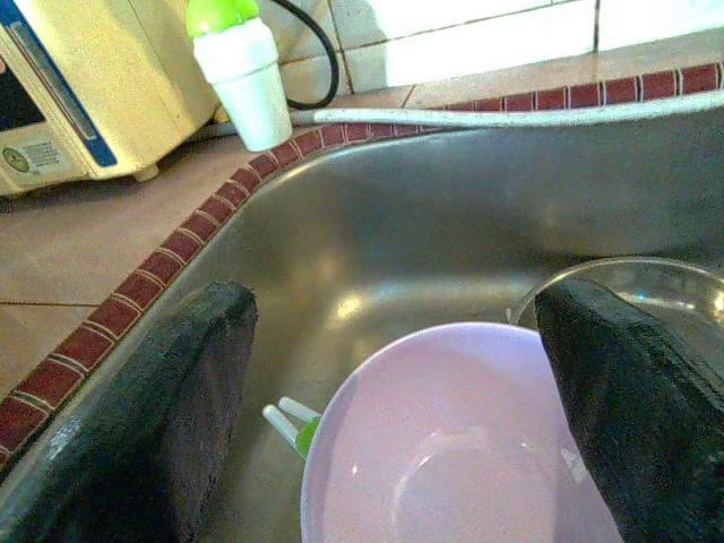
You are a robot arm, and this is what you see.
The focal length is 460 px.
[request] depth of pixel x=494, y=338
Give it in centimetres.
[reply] 20.4
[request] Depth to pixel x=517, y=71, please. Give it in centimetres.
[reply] 33.6
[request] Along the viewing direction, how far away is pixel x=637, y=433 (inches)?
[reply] 2.7
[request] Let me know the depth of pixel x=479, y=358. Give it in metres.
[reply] 0.211
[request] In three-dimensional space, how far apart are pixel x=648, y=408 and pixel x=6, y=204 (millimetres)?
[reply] 479
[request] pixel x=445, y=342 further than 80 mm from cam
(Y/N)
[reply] Y.
